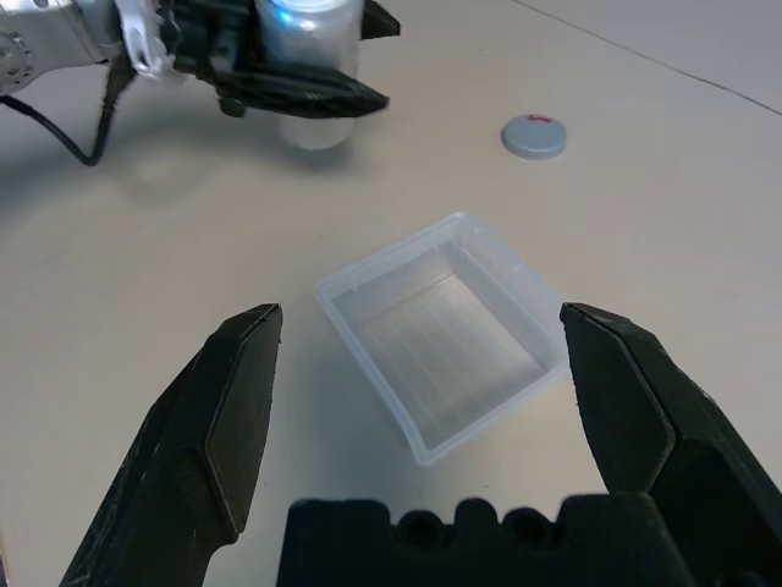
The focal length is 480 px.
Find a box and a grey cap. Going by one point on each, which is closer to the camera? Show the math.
Box: pixel (446, 330), depth ≈ 28.2 cm
Grey cap: pixel (534, 135), depth ≈ 37.8 cm
Compare the depths: 28.2 < 37.8
Answer: box
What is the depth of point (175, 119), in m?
0.448
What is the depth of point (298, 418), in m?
0.252
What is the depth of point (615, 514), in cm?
6.0
